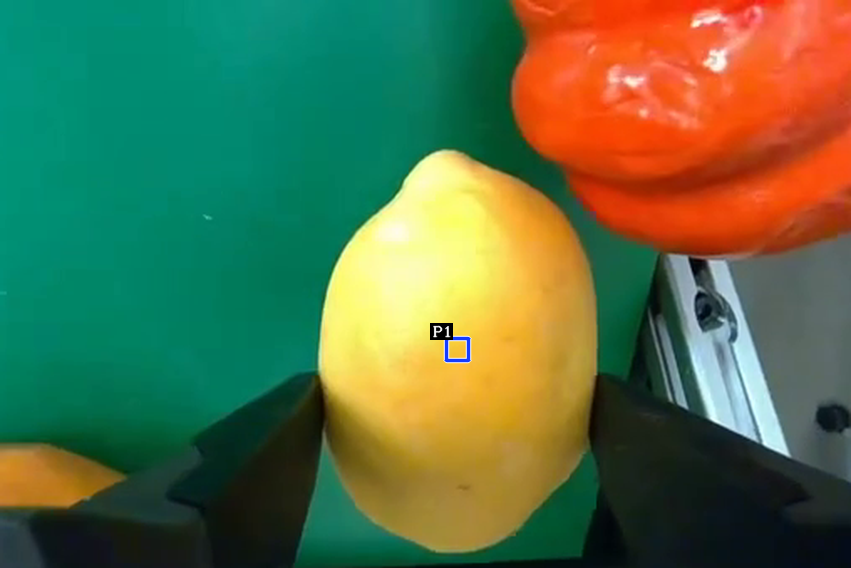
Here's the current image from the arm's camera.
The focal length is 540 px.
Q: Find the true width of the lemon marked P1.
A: 5.0 cm
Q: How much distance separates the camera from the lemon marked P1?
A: 8.6 cm
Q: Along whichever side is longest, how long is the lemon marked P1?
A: 7.3 cm
